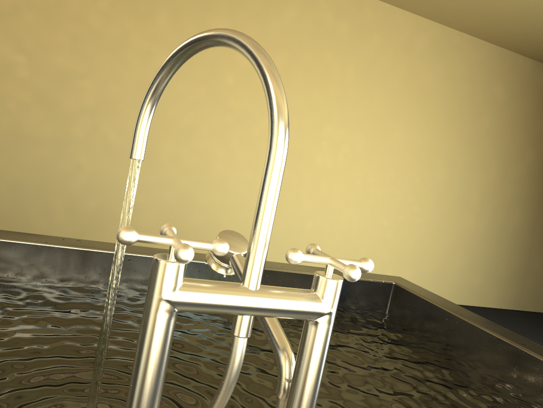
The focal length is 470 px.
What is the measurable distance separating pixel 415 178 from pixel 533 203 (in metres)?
1.63

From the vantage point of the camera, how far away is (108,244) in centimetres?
137

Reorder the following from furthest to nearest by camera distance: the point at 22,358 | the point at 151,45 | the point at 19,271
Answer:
the point at 151,45 > the point at 19,271 > the point at 22,358

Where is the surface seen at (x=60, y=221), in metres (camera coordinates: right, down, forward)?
(-1.55, 0.18, 3.47)

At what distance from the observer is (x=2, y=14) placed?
315cm

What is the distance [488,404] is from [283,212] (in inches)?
121

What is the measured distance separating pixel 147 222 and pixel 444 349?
275cm

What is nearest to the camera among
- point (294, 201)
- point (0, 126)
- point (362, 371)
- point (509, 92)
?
point (362, 371)

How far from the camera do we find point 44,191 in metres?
3.40

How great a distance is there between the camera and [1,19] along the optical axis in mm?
3155

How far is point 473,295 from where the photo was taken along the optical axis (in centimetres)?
505

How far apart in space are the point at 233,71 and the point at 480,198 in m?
2.91

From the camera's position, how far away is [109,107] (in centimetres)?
348

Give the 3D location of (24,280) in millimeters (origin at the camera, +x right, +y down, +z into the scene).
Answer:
(-647, 218, 1232)

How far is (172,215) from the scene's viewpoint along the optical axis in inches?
148

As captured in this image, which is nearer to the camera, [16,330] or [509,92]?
[16,330]

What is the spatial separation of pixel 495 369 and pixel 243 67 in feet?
10.1

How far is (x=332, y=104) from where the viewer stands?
4.13 metres

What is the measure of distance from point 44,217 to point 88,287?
2.42 metres

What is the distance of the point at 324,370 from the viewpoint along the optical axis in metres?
1.08

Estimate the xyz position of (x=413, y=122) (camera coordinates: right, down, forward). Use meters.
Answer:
(1.35, -0.70, 4.46)

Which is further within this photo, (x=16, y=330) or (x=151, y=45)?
(x=151, y=45)
